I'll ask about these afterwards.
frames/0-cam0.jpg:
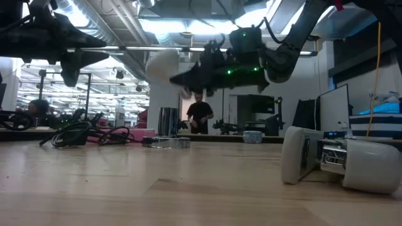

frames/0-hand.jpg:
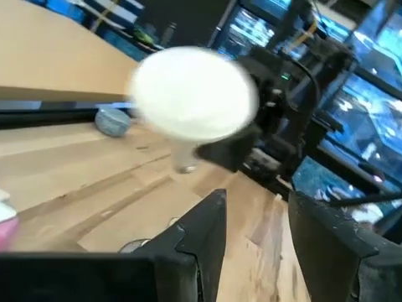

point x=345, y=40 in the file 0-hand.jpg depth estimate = 50.1 cm
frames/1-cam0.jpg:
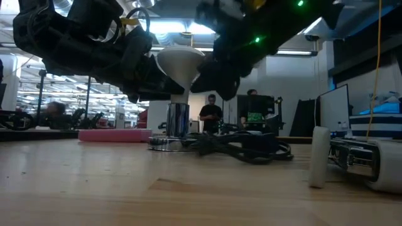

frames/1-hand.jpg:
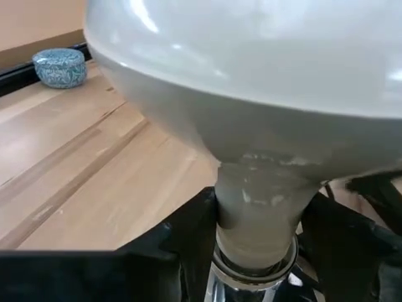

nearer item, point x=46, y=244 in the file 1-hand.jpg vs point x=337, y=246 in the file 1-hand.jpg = point x=337, y=246 in the file 1-hand.jpg
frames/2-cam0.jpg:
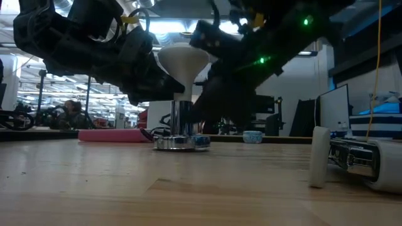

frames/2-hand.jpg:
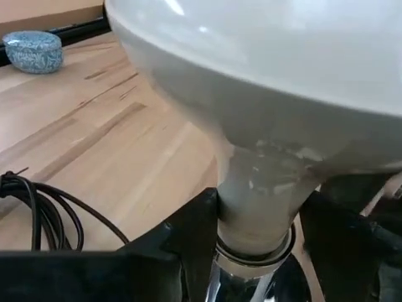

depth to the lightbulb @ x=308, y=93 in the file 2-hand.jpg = 4.5 cm
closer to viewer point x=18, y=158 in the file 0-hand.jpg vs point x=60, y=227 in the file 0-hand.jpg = point x=60, y=227 in the file 0-hand.jpg
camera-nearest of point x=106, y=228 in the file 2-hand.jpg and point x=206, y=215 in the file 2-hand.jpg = point x=206, y=215 in the file 2-hand.jpg
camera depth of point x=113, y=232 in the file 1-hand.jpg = 20.1 cm
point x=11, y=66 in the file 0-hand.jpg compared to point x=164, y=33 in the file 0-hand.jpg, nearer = point x=11, y=66 in the file 0-hand.jpg
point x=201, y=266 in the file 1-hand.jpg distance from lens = 7.8 cm
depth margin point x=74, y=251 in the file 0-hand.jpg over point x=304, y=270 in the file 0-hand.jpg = 19.1 cm
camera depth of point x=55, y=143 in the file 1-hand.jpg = 28.4 cm
